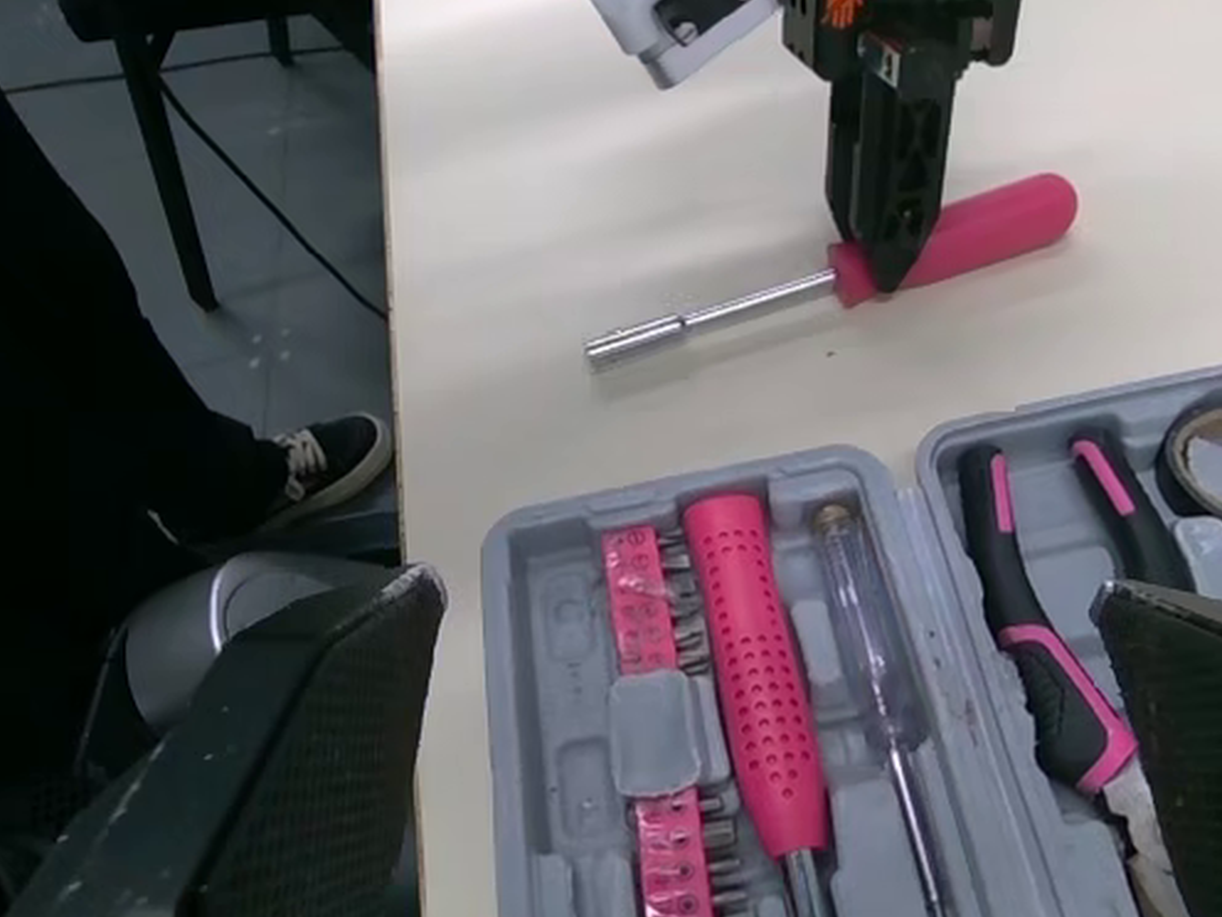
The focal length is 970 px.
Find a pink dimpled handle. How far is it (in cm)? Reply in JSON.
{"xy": [774, 745], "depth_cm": 23.5}
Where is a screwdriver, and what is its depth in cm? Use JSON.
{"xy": [861, 597], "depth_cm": 25.6}
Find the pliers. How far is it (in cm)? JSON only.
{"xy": [1085, 750], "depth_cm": 22.5}
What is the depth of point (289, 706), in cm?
6.6
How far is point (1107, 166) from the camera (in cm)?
34.2
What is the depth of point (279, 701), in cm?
6.6
